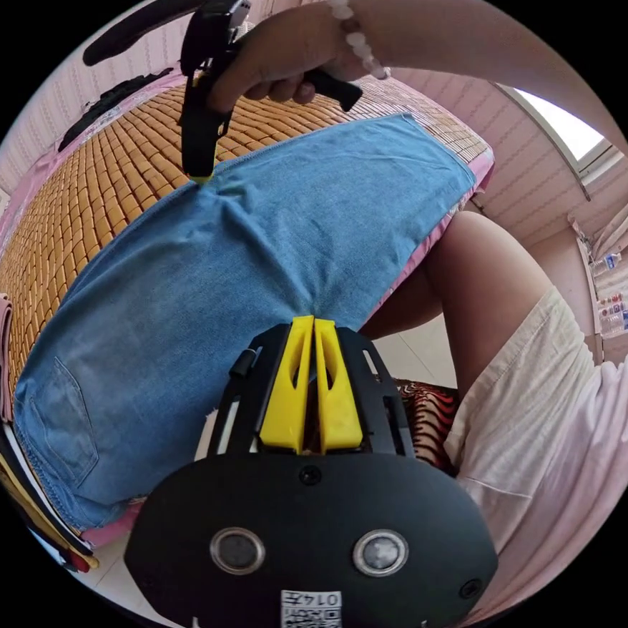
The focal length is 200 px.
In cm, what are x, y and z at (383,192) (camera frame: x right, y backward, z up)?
(10.6, -26.6, 18.8)

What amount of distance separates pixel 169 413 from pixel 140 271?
153 mm

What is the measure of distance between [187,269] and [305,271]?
126mm

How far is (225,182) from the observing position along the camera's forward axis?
0.22 m

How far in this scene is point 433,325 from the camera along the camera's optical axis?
98.9cm

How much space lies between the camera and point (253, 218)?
0.21 m

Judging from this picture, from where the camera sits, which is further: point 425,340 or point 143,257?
point 425,340

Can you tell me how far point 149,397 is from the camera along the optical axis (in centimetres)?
14.2

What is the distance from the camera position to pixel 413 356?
0.91 m

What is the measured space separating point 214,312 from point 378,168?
336mm

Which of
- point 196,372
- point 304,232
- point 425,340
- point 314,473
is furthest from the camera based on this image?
point 425,340

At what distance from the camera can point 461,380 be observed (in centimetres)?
25.4

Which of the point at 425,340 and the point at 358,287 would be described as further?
the point at 425,340

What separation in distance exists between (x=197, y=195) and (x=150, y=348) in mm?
190

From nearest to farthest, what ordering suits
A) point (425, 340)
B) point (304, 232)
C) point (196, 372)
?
point (196, 372) < point (304, 232) < point (425, 340)

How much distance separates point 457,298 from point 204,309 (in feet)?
1.25

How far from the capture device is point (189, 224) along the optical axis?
196mm

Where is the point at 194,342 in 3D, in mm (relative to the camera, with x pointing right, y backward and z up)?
(-113, -171, -27)

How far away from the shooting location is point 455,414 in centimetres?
23.2

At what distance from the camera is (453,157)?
0.38 meters

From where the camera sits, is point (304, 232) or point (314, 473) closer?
point (314, 473)

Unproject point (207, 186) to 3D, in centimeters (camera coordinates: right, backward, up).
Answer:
(-14.0, -21.3, 16.8)

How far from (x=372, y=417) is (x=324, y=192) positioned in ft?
0.88
